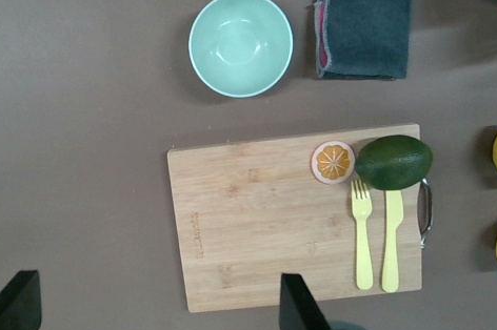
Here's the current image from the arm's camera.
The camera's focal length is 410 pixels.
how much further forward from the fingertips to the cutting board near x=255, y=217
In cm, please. 37.8cm.
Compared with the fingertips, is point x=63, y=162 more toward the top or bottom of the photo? Top.
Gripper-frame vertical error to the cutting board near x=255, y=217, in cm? 9.5cm down.
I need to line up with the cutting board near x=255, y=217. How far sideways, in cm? 10.1cm right.
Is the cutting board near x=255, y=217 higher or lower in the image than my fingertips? Higher.
